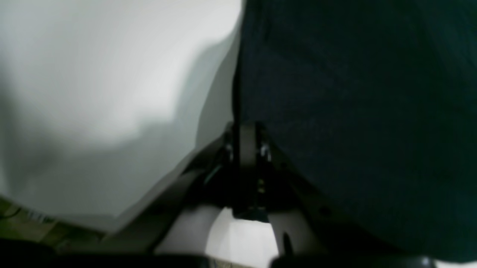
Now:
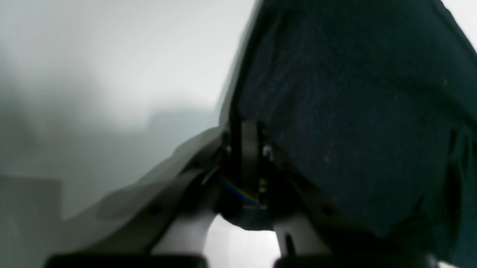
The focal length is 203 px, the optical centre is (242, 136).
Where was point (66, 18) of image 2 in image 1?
out of view
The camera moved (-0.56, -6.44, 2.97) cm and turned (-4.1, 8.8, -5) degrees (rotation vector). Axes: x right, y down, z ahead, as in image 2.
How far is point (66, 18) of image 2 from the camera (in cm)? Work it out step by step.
Same point in image 1: out of view, so can't triangulate
Depth ≈ 10.0 cm
